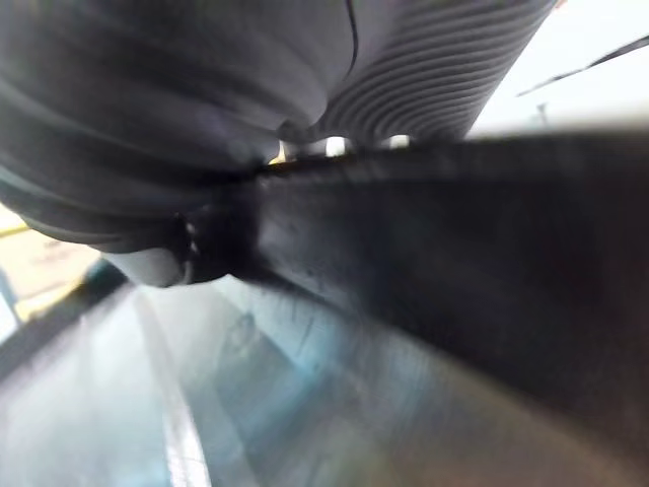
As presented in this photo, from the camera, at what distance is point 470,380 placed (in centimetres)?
6.2

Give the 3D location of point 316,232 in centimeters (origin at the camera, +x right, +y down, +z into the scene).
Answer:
(0.0, -0.5, 6.9)

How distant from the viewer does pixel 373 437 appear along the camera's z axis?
71 millimetres

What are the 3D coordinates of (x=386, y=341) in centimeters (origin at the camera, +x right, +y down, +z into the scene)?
(1.7, 2.0, 7.2)

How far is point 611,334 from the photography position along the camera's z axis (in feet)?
0.150

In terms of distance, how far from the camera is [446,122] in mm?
76

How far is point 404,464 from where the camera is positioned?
6.5 cm

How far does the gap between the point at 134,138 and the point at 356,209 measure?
0.130ft

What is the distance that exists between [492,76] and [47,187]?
8.5 cm

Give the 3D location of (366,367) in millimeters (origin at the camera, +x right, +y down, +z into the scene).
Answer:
(13, 28, 77)

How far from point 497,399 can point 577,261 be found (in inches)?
1.23

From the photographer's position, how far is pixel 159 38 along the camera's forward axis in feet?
0.112

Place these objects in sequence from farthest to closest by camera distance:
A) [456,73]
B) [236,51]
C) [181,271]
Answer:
[181,271], [456,73], [236,51]

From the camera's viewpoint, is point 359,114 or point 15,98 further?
point 359,114

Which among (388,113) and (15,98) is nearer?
(15,98)

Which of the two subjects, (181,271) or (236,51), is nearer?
(236,51)

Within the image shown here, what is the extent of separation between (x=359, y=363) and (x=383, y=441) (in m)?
0.018

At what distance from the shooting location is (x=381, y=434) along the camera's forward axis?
70 millimetres

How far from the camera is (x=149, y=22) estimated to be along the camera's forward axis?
0.035 metres

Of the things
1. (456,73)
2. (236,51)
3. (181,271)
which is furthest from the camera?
(181,271)

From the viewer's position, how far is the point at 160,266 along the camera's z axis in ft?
0.262

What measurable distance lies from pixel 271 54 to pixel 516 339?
0.197 feet

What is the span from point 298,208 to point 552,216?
45mm
